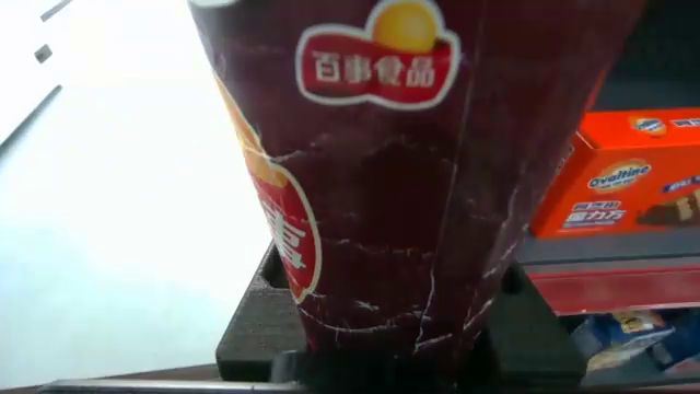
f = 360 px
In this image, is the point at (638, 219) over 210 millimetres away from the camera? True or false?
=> True.
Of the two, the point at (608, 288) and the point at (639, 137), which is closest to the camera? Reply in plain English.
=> The point at (639, 137) is closer to the camera.
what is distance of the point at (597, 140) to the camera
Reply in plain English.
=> 254 millimetres or so.
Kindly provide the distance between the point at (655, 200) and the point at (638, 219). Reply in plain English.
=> They're about 25 millimetres apart.
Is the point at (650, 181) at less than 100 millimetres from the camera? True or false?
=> False.
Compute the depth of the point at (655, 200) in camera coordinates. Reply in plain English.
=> 304 millimetres or so.
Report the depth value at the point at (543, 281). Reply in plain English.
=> The depth is 316 millimetres.
